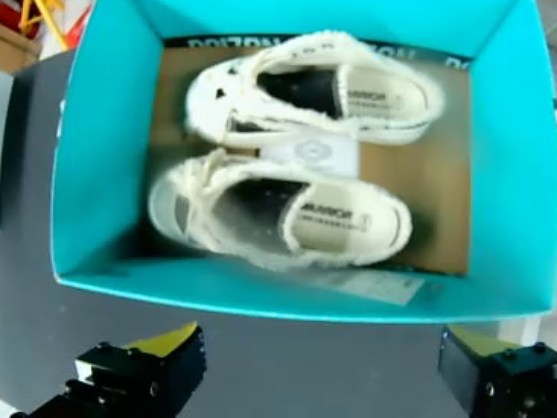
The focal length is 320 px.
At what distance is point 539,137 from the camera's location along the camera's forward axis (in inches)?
7.57

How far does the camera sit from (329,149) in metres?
0.34

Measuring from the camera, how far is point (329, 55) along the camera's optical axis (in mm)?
266

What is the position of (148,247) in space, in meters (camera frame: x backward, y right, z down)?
(-0.362, -0.156, 0.044)

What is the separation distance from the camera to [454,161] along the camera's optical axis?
0.32m

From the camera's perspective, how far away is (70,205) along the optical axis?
0.24 m

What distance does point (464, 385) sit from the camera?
0.08 meters

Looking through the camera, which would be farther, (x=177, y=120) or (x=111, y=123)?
(x=177, y=120)

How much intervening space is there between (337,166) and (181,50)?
0.25 meters

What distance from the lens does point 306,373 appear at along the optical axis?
0.34 m

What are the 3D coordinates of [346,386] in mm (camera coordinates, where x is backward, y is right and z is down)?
(-334, 74, 211)

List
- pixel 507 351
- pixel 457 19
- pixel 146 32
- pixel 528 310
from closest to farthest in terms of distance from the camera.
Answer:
pixel 507 351 → pixel 528 310 → pixel 457 19 → pixel 146 32

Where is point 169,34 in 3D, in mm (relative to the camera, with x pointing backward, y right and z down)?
(-338, -140, -212)

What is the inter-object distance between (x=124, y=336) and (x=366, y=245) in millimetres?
333

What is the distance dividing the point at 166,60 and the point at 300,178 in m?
0.25

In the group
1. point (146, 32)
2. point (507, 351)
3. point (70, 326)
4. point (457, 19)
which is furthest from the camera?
point (70, 326)

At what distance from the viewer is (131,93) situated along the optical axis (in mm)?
317

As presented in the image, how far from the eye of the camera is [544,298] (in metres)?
0.17

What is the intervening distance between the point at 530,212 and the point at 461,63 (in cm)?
20.7

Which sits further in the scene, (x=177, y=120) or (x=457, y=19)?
(x=177, y=120)

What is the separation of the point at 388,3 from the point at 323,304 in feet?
0.91

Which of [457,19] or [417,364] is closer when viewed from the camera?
[457,19]

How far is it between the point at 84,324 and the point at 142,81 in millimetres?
336
